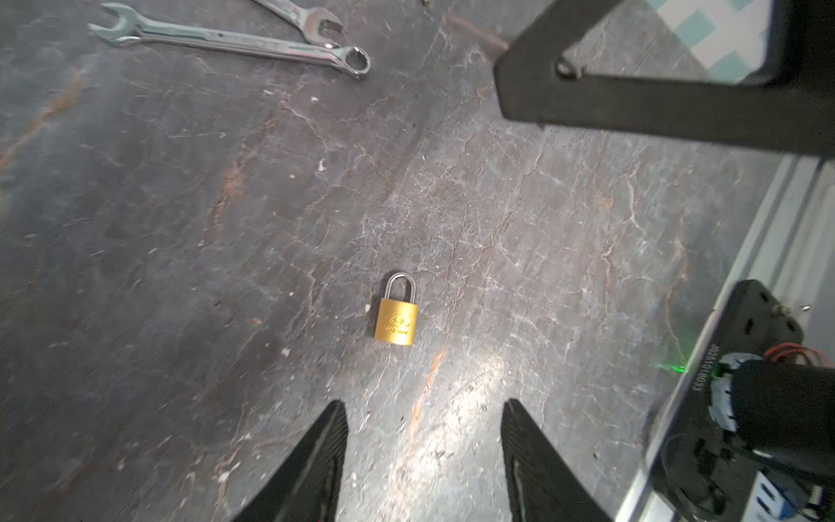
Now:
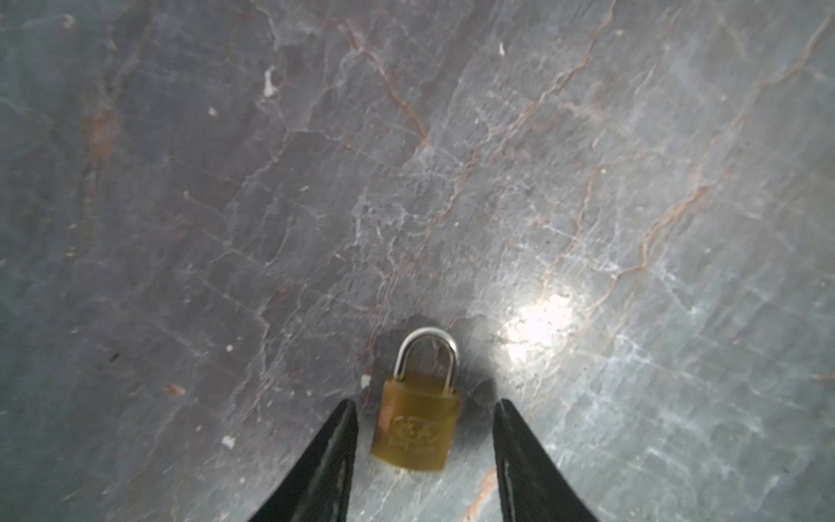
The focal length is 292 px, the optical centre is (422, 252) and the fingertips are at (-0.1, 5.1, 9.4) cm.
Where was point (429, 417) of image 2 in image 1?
[404, 312]
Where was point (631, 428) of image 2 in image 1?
[500, 323]
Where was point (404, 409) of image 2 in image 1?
[391, 309]
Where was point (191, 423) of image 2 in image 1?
[262, 342]
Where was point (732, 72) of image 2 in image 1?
[511, 170]
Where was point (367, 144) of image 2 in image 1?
[367, 192]
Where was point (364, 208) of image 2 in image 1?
[366, 220]
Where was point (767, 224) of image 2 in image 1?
[537, 226]
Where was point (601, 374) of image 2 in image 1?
[483, 296]
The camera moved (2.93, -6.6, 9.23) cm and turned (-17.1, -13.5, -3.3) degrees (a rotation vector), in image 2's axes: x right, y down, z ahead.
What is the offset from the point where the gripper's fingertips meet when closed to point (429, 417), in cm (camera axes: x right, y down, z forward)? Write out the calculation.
Same point in image 1: (404, 312)
Lens distortion: small
Without the rotation = (404, 312) rotated by (17.1, 13.5, 3.3) degrees = (473, 225)
Shift in y = 225 − 417 = -192 px
Pixels from centre = 225 − 252 = -27 px
Depth = (focal length × move down − pixels from centre × move ahead) / shift = (292 × (-6.6) − (-27) × 9.23) / (-192) = (-1927.2 − (-249.21)) / (-192) = -1677.99 / (-192) = 8.7 cm
Right of the camera ≈ 0.2 cm
Down from the camera ≈ 4.6 cm
From the fingertips = (right, down, depth) − fingertips = (0.2, 4.6, 8.7) − (-0.1, 5.1, 9.4) = (0.3, -0.5, -0.7) cm
If I closed now, would that point be between the fingertips? yes
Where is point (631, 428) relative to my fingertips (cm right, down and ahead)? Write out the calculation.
Same point in image 1: (500, 323)
Lens distortion: small
Without the rotation = (500, 323) rotated by (17.1, 13.5, 3.3) degrees = (575, 243)
Shift in y = 243 − 428 = -185 px
Pixels from centre = 243 − 252 = -9 px
Depth = (focal length × move down − pixels from centre × move ahead) / shift = (292 × (-6.6) − (-9) × 9.23) / (-185) = (-1927.2 − (-83.07)) / (-185) = -1844.13 / (-185) = 10.0 cm
Right of the camera ≈ 7.2 cm
Down from the camera ≈ 5.7 cm
From the fingertips = (right, down, depth) − fingertips = (7.2, 5.7, 10.0) − (-0.1, 5.1, 9.4) = (7.3, 0.6, 0.6) cm
If I closed now, would that point be between the fingertips? no
